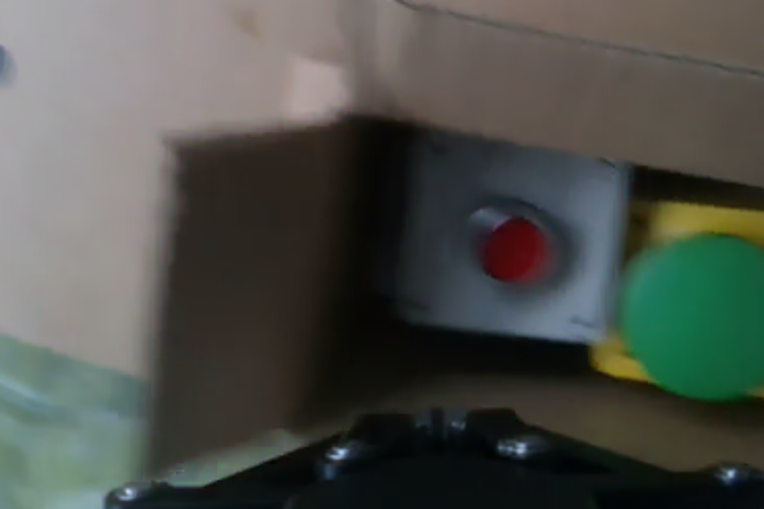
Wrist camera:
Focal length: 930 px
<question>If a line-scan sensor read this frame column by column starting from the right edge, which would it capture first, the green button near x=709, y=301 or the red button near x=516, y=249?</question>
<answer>The green button.</answer>
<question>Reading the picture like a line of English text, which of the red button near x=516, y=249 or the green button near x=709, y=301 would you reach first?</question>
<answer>The red button.</answer>
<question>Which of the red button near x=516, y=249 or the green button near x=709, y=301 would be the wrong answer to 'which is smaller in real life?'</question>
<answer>The green button.</answer>
